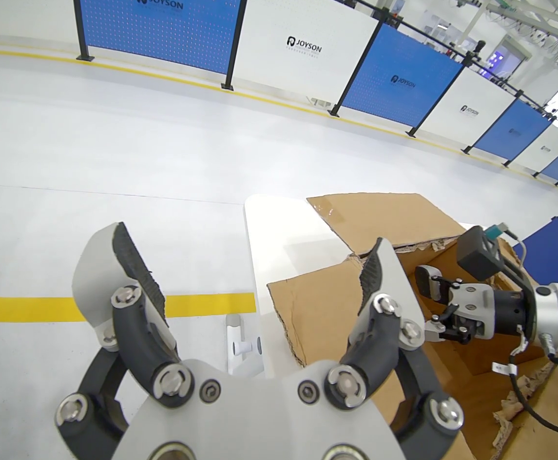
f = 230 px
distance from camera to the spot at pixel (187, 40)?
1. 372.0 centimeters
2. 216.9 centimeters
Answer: 2
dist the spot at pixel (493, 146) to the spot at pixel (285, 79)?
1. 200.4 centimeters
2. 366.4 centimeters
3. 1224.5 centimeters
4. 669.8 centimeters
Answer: 2
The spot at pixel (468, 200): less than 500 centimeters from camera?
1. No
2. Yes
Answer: 2
